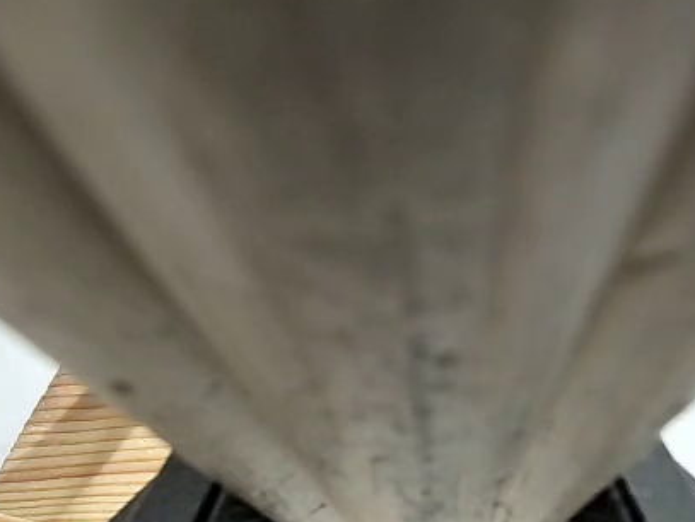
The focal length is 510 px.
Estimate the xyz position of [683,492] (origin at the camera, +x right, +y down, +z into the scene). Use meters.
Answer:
(0.041, 0.028, 0.055)

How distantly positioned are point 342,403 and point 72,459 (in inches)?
7.22

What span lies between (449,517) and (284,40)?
57mm

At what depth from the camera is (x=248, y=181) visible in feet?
0.12

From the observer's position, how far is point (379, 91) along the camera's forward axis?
0.03m

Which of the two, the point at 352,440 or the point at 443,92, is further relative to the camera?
the point at 352,440

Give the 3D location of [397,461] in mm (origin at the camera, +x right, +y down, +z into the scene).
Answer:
(5, 22, 55)

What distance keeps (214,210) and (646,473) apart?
2.29 inches

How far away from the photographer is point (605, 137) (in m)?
0.03

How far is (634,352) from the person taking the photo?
43 mm

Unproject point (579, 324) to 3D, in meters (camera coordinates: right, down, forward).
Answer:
(0.020, 0.005, 0.042)

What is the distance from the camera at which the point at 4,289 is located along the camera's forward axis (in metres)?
0.04

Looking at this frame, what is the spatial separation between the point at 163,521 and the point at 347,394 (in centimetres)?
3.1

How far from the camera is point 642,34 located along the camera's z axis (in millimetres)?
30

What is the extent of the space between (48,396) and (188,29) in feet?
0.76

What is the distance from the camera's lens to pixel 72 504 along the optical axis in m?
0.18

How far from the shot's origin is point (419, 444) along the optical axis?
2.05 inches

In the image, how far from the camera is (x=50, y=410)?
21.5 cm
